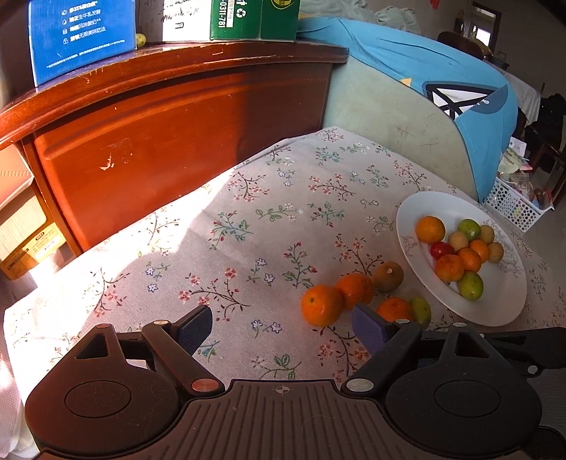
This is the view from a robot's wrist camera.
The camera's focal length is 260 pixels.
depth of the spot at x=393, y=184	0.346 metres
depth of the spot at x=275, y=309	0.210 metres
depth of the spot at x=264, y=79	0.292 metres
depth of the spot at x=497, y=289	0.232 metres
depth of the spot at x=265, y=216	0.285 metres
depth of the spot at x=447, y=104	0.298 metres
